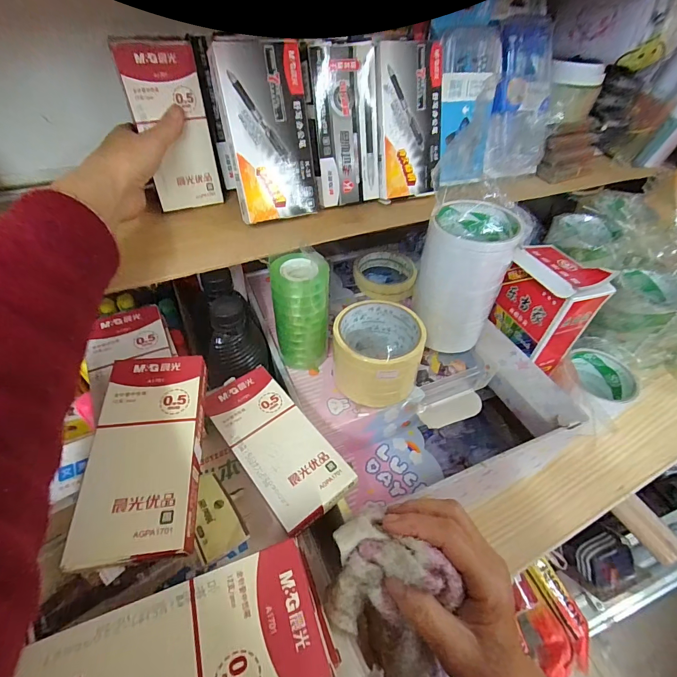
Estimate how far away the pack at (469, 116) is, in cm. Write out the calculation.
Edge pixels: (472, 27), (465, 183)
Physical size ≈ 18.8 cm
Apparent size = sqrt((472 - 465)^2 + (183 - 27)^2) = 156 px
Focal length ≈ 370 px
Distance from the camera = focal length * physical size / apparent size = 370 * 18.8 / 156 = 44.6 cm
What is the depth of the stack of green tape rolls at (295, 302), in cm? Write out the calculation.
Edge pixels: (301, 250), (301, 370)
Physical size ≈ 12.3 cm
Apparent size = 370 - 250 = 120 px
Distance from the camera = focal length * physical size / apparent size = 370 * 12.3 / 120 = 37.9 cm
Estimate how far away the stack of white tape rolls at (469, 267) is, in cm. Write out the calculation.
Edge pixels: (495, 203), (427, 348)
Physical size ≈ 17.5 cm
Apparent size = sqrt((495 - 427)^2 + (348 - 203)^2) = 160 px
Distance from the camera = focal length * physical size / apparent size = 370 * 17.5 / 160 = 40.5 cm
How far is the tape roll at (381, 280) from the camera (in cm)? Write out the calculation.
Edge pixels: (353, 274), (417, 274)
Physical size ≈ 8.9 cm
Apparent size = 417 - 353 = 64 px
Distance from the camera = focal length * physical size / apparent size = 370 * 8.9 / 64 = 51.5 cm
